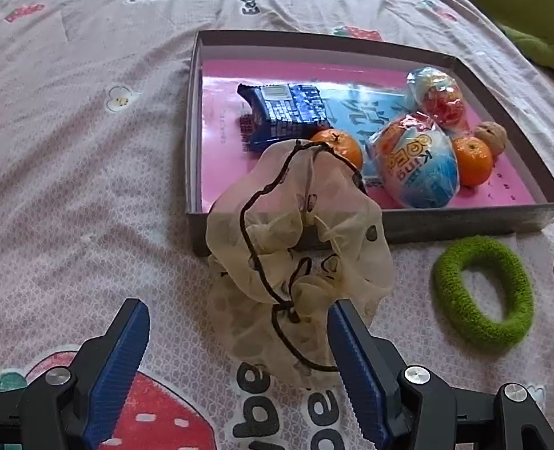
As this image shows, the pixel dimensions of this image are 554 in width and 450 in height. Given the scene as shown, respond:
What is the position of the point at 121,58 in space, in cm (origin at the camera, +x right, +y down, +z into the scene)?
(-14.9, -16.4, 29.4)

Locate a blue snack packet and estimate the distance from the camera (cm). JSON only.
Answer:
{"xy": [285, 105], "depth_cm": 24.1}

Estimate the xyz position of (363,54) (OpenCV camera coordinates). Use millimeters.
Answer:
(96, -179, 337)

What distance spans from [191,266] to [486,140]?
268 mm

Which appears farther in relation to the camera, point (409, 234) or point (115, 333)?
point (409, 234)

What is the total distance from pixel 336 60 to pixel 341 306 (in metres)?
0.300

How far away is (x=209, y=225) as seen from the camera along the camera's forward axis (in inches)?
6.06

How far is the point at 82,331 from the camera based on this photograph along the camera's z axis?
0.152 m

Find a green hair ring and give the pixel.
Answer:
(485, 291)

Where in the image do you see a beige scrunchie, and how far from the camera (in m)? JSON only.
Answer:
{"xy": [293, 262], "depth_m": 0.160}

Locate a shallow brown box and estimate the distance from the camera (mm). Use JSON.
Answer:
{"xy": [447, 223], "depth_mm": 204}

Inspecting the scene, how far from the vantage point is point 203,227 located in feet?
0.585

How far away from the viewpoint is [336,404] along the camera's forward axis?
0.152 metres

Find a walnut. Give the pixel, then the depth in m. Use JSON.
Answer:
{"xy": [491, 135], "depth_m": 0.267}

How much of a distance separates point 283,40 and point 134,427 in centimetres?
34.0

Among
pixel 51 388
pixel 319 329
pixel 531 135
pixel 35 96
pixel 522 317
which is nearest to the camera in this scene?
pixel 51 388

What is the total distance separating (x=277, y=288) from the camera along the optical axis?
5.84 inches

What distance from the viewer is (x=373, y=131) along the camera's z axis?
0.276m

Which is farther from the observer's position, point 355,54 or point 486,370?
point 355,54

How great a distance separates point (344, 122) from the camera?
0.911 feet

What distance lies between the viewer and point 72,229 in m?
0.188

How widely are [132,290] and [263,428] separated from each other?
0.097m
